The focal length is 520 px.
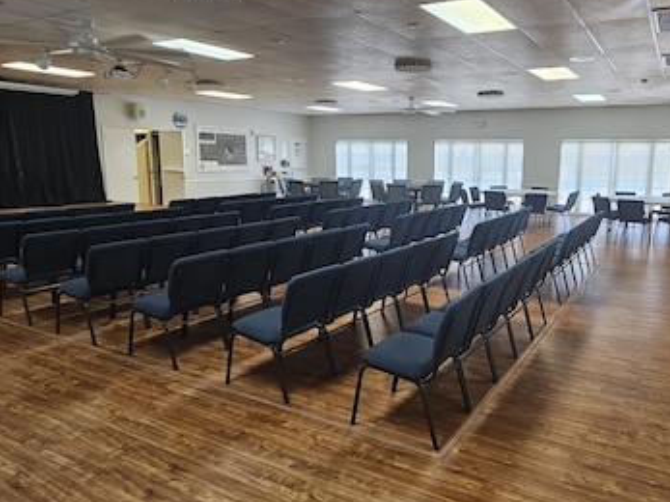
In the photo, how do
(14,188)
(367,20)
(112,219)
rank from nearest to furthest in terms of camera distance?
(367,20)
(112,219)
(14,188)

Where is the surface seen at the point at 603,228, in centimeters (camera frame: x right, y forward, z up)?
(605, 1108, 50)

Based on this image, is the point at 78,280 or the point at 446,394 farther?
the point at 78,280

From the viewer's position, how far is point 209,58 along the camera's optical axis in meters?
8.07

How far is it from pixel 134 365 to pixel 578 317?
397 cm

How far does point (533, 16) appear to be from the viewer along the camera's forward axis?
501cm

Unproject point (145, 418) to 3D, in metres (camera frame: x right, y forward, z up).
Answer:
(-1.10, 3.28, -0.99)

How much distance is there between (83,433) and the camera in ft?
10.3

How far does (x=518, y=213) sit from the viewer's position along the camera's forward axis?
707 cm

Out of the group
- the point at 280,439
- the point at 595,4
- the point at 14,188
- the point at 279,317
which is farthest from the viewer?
the point at 14,188

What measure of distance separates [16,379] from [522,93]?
1026 centimetres

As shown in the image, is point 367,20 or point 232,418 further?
point 367,20

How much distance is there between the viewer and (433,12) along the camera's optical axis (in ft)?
16.5

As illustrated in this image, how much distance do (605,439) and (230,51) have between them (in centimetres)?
675

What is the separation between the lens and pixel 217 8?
195 inches

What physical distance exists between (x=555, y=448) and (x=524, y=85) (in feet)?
28.0

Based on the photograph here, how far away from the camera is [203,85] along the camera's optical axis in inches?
434

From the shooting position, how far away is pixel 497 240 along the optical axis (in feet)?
21.2

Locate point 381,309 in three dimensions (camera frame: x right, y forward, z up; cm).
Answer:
(48, 513, -58)

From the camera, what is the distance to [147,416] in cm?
330

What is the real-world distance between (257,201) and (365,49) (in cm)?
335

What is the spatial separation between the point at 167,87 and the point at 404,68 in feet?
20.8

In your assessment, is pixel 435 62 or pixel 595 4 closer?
pixel 595 4
